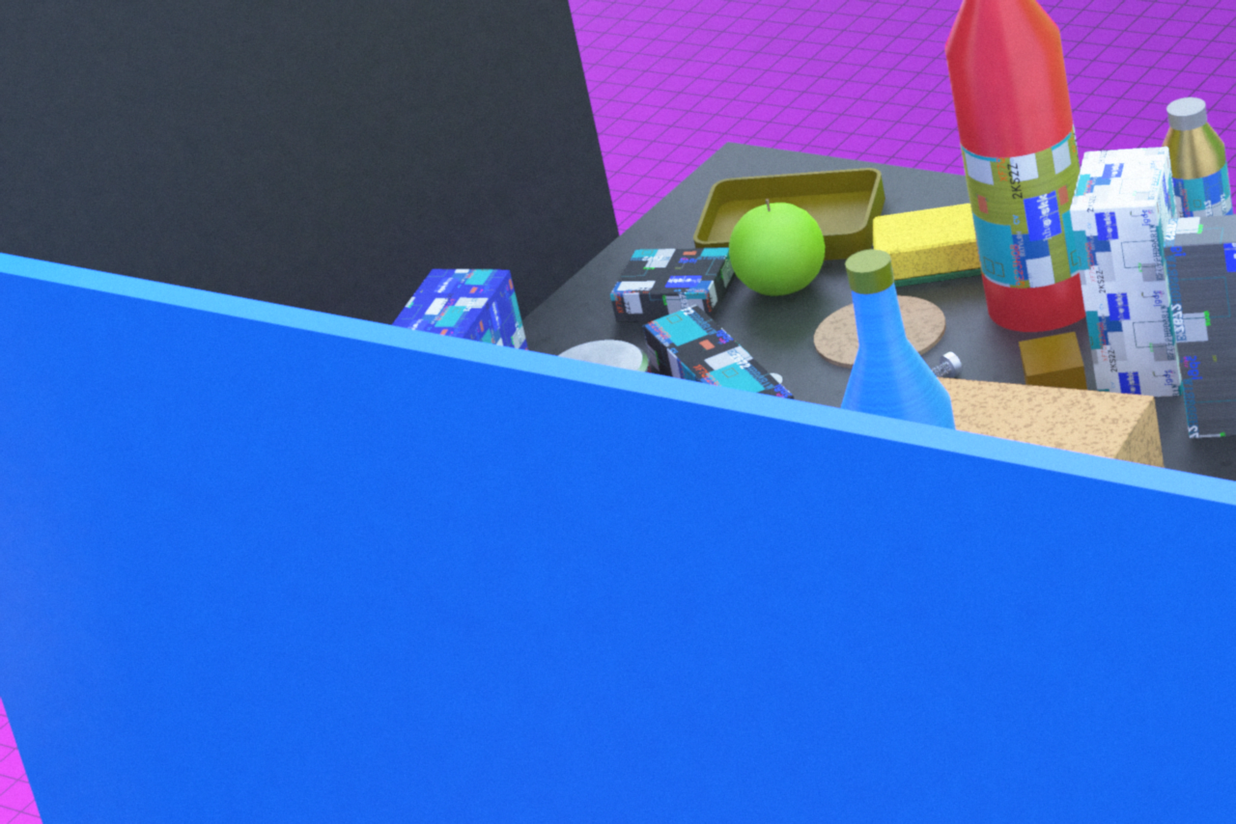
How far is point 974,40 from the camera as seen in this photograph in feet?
9.77

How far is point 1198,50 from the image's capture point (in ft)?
17.40

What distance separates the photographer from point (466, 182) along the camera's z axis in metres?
3.43

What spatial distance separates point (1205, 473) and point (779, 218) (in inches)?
18.57

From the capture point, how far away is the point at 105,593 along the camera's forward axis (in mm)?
2699

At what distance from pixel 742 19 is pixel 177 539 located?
3141mm

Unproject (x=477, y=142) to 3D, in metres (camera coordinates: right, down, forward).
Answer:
(-0.122, -0.234, 3.432)

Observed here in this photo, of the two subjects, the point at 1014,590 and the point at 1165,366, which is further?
the point at 1165,366

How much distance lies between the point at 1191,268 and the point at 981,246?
0.901ft

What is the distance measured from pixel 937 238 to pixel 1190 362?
1.155 feet

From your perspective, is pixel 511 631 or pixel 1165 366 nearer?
pixel 511 631

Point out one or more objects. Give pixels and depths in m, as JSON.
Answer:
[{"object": "sponge", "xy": [929, 244], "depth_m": 3.172}]

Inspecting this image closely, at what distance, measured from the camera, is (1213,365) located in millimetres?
2879

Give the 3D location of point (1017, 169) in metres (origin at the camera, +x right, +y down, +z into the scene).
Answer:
(0.304, -0.185, 3.017)

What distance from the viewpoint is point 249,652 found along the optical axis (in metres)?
2.64

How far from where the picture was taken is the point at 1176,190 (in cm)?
310.9

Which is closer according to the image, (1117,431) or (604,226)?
(1117,431)

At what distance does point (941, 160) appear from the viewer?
16.982 ft
